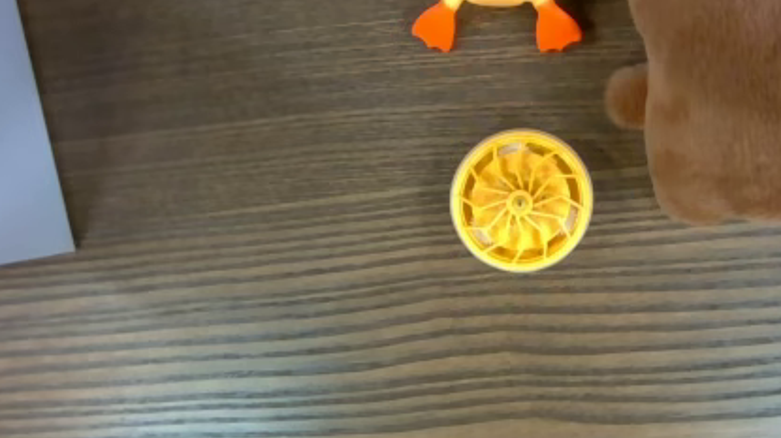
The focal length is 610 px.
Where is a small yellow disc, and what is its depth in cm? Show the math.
Pixel: (522, 181)
Edges: (522, 130), (522, 271)
Size in the image = 271 - 130 = 141 px
Real size ≈ 5.1 cm
Distance from the camera = focal length · real size / size in the image = 610 · 5.1 / 141 = 22.1 cm
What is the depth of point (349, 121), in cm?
24.7
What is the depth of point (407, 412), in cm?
26.8
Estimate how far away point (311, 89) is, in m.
0.246
